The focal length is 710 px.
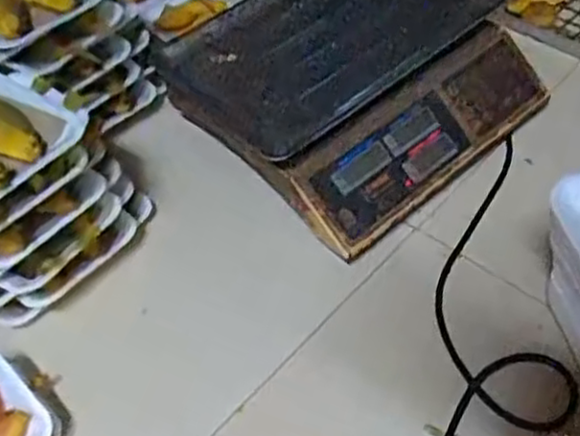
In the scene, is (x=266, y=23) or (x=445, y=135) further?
(x=266, y=23)

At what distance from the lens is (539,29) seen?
34.97 inches

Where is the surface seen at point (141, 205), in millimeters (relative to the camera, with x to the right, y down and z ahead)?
(-158, -16, 821)

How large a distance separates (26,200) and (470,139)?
43.8 centimetres

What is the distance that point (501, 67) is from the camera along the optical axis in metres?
0.775

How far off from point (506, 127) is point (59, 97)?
458mm

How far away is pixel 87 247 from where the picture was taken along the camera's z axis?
0.748m

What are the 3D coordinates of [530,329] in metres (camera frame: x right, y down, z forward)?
(0.223, 0.105, 0.646)

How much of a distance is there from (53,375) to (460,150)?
0.452 meters

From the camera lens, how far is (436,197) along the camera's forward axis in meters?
0.746

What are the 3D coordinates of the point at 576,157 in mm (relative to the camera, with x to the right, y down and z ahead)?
(325, -68, 771)

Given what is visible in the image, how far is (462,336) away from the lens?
0.670 metres

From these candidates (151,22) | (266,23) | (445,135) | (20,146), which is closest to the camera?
(20,146)

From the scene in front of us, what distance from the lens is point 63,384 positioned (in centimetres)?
71.4

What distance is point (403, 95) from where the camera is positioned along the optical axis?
2.457ft

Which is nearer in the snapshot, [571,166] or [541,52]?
[571,166]

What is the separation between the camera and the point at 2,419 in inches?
25.38

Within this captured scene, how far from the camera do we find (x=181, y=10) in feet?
3.427

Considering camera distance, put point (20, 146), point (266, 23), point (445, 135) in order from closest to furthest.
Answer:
point (20, 146) → point (445, 135) → point (266, 23)

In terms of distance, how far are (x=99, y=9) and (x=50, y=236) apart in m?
0.267

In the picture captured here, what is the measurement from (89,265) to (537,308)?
17.42 inches

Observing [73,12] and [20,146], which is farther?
[73,12]

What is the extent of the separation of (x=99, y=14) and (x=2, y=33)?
10.0cm
